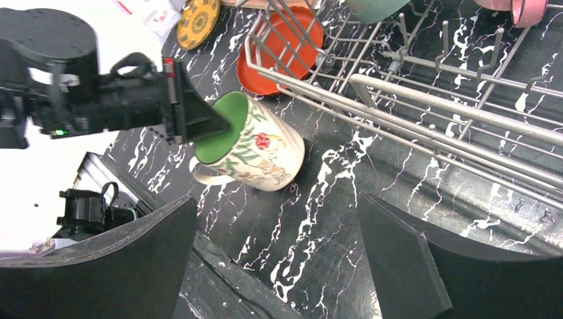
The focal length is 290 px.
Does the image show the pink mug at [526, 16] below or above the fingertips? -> In the image, the pink mug at [526, 16] is above the fingertips.
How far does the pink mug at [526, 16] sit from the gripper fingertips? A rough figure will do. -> The fingertips are 0.29 m from the pink mug at [526, 16].
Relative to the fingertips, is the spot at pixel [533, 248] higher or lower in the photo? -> The spot at pixel [533, 248] is lower in the photo.
